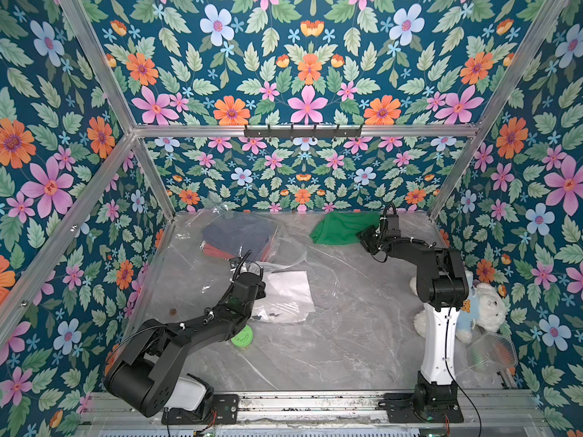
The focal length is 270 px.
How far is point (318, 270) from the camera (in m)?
1.035
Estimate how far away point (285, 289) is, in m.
0.959
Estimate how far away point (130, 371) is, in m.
0.444
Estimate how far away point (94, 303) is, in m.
0.816
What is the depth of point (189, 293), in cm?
99.3
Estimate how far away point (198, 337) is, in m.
0.527
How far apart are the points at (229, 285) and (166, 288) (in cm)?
41.3
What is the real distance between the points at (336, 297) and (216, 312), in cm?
46.5
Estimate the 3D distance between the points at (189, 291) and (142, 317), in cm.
17.0
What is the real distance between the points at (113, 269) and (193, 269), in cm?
25.9
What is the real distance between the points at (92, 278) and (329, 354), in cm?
73.9
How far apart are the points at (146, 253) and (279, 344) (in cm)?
64.0
